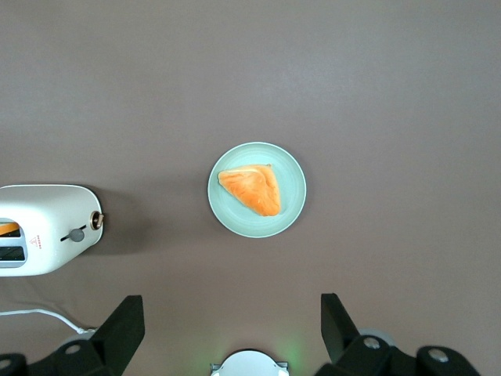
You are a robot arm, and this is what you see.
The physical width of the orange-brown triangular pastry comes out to 9.8 cm.
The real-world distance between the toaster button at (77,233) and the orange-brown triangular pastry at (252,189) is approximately 32.0 cm.
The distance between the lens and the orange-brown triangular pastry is 58.5 cm.
